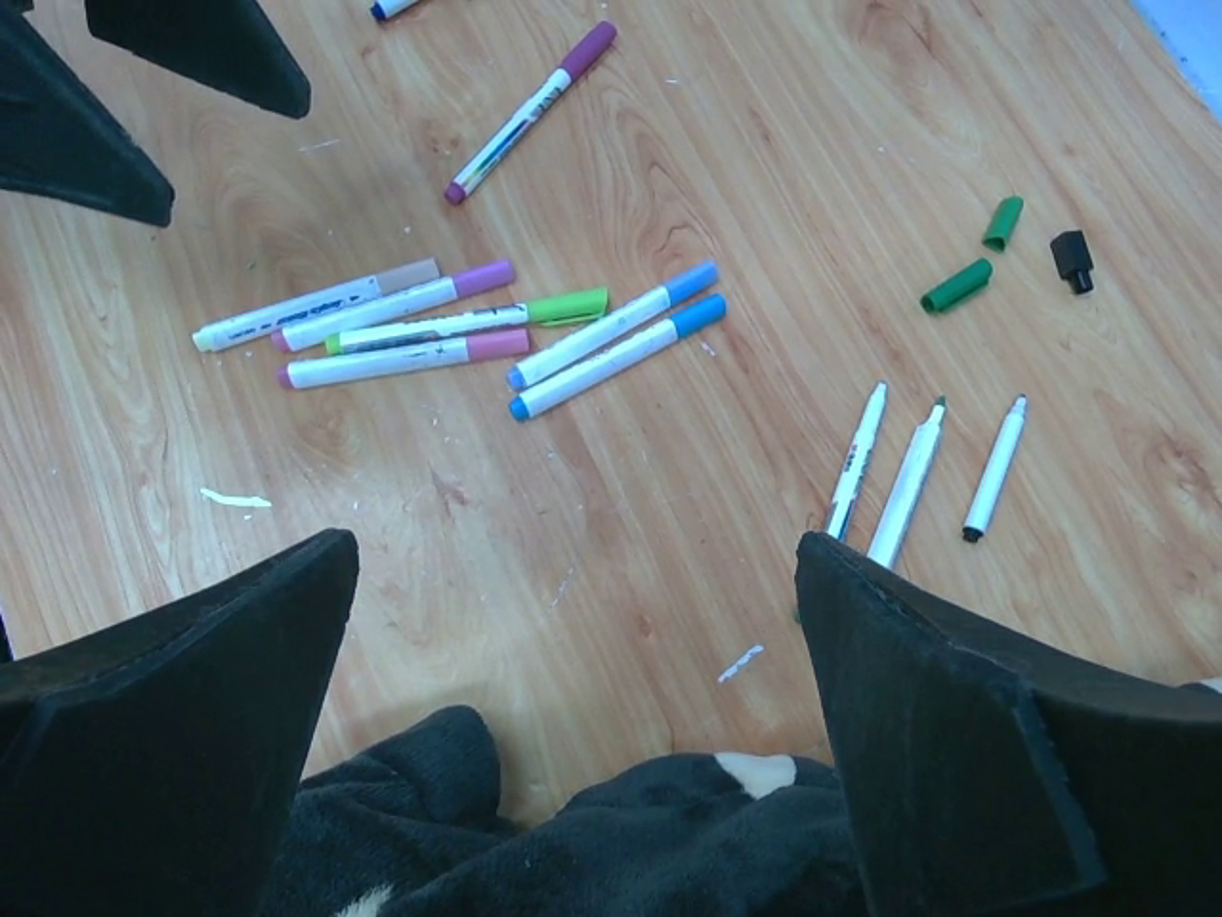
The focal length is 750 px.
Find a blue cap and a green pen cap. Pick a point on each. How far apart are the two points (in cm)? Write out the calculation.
Blue cap: at (680, 287), depth ≈ 38.1 cm
Green pen cap: at (587, 304), depth ≈ 37.5 cm
Gap in the image plane ≈ 4.9 cm
Depth gap = 38.1 - 37.5 = 0.6 cm
Straight-line distance = √(gap in the image plane² + depth gap²) = √(4.9² + 0.6²) = 4.9 cm
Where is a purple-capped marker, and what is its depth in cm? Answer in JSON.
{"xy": [600, 37], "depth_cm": 41.7}
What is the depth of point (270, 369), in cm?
36.6
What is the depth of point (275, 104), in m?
0.263
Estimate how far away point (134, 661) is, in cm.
8.2
